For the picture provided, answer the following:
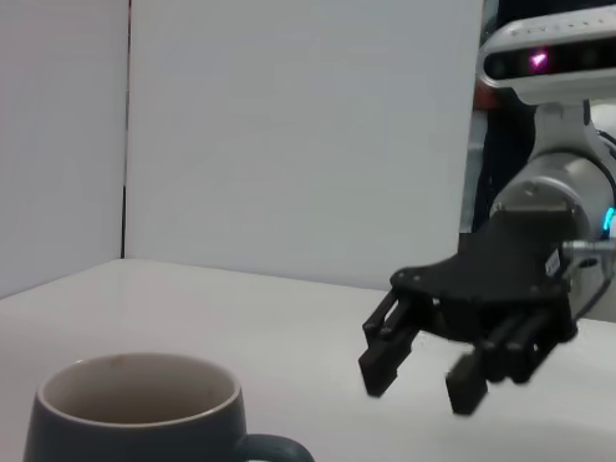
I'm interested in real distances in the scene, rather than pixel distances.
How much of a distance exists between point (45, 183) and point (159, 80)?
7.55 inches

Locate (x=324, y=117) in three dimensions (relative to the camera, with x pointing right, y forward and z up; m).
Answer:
(0.018, 0.826, 0.124)

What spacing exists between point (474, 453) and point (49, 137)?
51.3 centimetres

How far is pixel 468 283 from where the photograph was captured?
364 mm

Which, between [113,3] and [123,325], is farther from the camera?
[113,3]

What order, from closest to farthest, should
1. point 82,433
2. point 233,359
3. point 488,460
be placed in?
point 82,433
point 488,460
point 233,359

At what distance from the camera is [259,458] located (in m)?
0.30

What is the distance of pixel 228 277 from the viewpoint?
0.87 meters

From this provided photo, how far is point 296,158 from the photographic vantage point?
0.84 m

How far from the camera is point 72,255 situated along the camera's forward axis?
82.5 centimetres

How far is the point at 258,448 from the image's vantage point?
298 millimetres

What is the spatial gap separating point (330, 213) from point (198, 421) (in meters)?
0.57

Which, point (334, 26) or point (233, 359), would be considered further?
point (334, 26)

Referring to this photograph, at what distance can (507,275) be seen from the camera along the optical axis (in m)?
0.36

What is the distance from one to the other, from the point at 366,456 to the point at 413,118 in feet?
1.43

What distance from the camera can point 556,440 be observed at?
0.49 meters

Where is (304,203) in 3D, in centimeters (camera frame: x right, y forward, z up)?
(-0.4, 85.0, 3.1)

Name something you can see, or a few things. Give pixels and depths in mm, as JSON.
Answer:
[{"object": "cup", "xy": [133, 442], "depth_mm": 276}]
